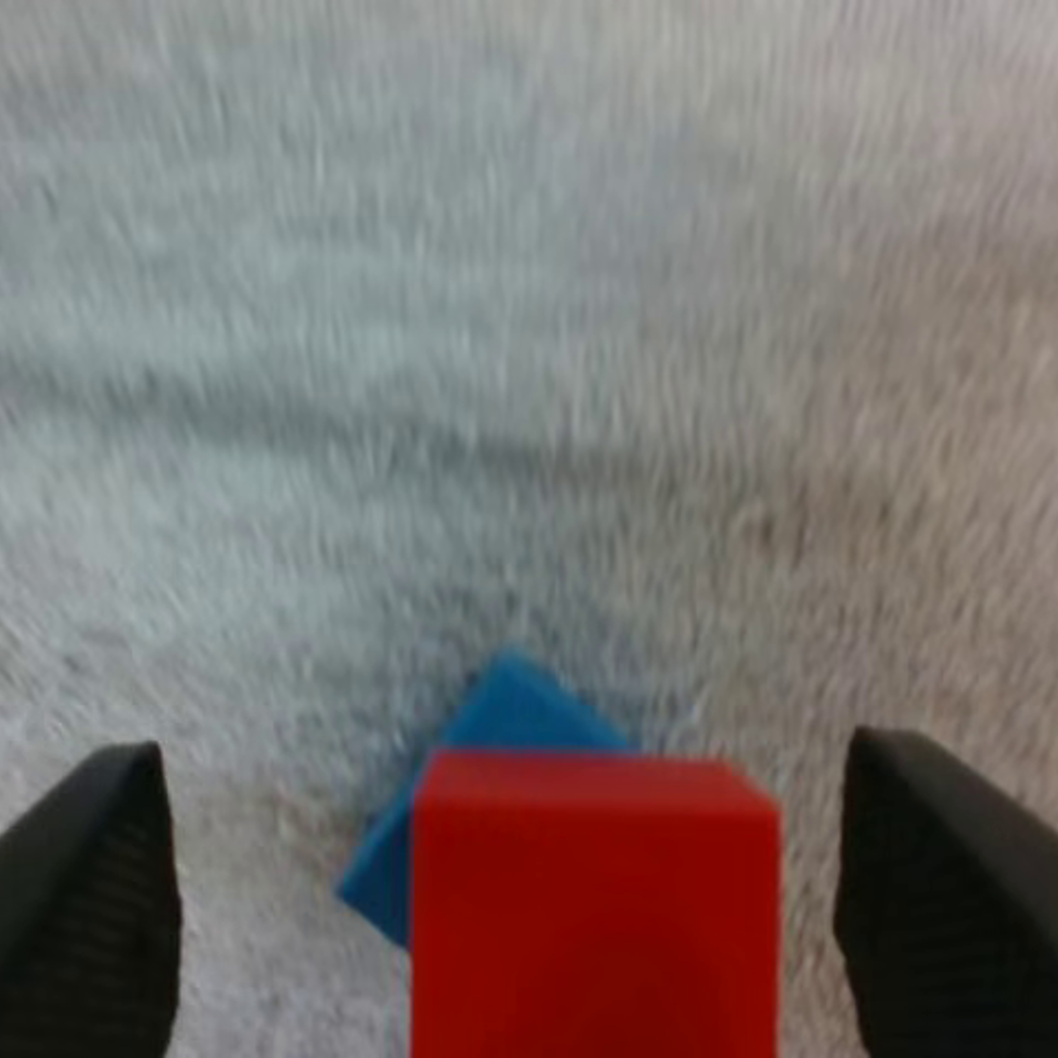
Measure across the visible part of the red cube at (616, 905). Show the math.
Real size ~ 3.5 cm
Opposite edges: (413, 905), (779, 905)
Size in pixels = 779 - 413 = 366 px
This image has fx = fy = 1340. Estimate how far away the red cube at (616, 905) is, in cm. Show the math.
Depth = focal length * real size / size in pixels = 1340 * 3.5 / 366 = 12.8 cm
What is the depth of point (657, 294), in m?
0.219
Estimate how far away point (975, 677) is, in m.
0.216
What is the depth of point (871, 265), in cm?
21.7
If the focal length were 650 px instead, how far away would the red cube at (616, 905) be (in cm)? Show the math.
Depth = focal length * real size / size in pixels = 650 * 3.5 / 366 = 6.2 cm
